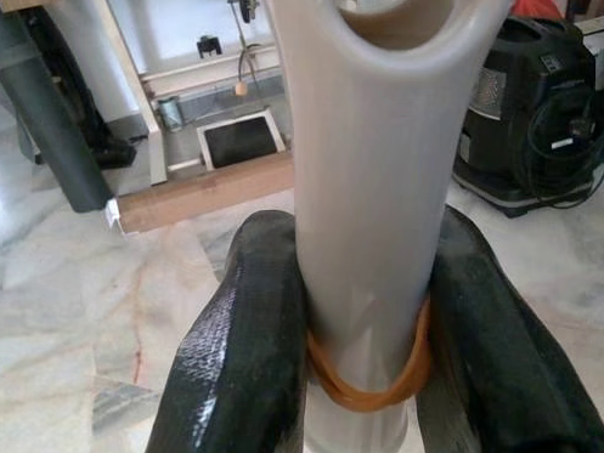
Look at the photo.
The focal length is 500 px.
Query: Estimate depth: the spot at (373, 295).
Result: Approx. 6.7cm
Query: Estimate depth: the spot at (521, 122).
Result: Approx. 102.6cm
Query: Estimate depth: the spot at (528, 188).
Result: Approx. 106.8cm
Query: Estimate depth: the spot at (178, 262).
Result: Approx. 122.1cm
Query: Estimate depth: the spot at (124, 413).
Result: Approx. 95.2cm
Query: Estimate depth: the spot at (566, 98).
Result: Approx. 97.5cm
